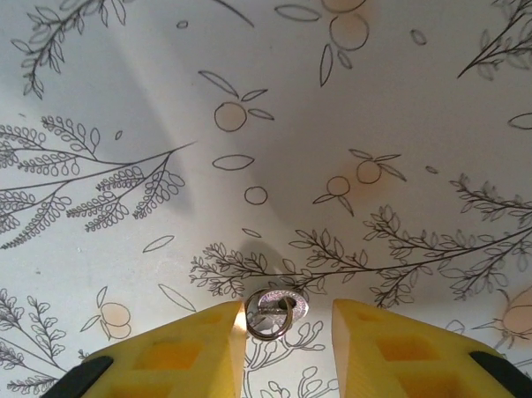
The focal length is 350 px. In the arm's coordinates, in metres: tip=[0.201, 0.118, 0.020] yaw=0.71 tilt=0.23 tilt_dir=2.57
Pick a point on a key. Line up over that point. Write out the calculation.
Key: pixel (275, 313)
Where the gripper would land: (290, 300)
Error right in the image ≈ -0.005 m
Error up in the image ≈ -0.005 m
Image right, in the arm's axes = (cos(yaw), sin(yaw)) = (cos(0.71), sin(0.71)) = (0.758, 0.652)
Image up, in the arm's axes = (-sin(yaw), cos(yaw)) = (-0.652, 0.758)
Move = error right × image right + error up × image up = -0.005 × (0.758, 0.652) + (-0.005) × (-0.652, 0.758) = (-0.001, -0.007) m
New position = tip + move = (0.201, 0.118) + (-0.001, -0.007) = (0.200, 0.111) m
Length of the move = √((-0.001)² + (-0.007)²) = 0.007 m
Already lined up (within 0.02 m)? 0.007 < 0.02, so yes
